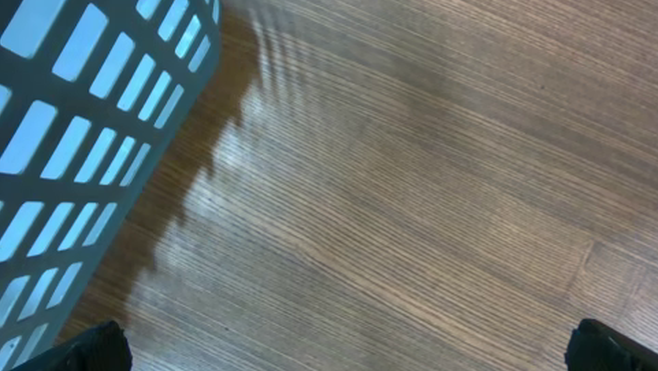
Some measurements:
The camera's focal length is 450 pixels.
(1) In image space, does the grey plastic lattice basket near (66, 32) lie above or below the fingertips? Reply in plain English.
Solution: In the image, the grey plastic lattice basket near (66, 32) is above the fingertips.
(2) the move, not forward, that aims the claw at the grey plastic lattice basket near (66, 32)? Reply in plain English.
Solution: In the wrist camera view, aligning the jaws with the grey plastic lattice basket near (66, 32) takes a move of 9.0 cm to the left and 5.5 cm up.
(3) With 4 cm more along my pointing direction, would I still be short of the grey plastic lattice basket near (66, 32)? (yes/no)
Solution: Yes
